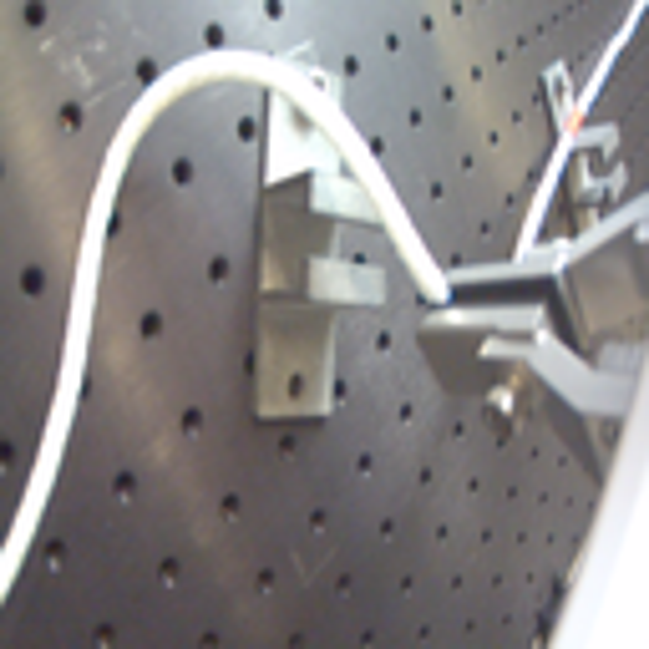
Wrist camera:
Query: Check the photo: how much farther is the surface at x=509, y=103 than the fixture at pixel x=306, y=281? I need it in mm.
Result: 106mm
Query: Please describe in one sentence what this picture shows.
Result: A pale cable arches across a dark perforated board fitted with metal brackets, with one end of the cable at a grey gripper on the right.
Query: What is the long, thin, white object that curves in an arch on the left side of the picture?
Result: A white cable.
